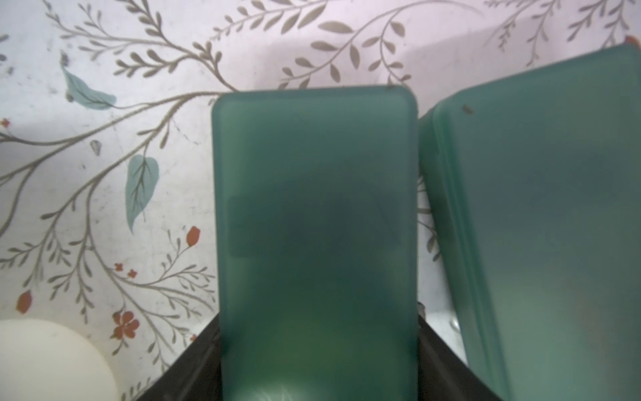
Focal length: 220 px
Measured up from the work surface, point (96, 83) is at 0.000 m.
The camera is 0.102 m above the work surface.
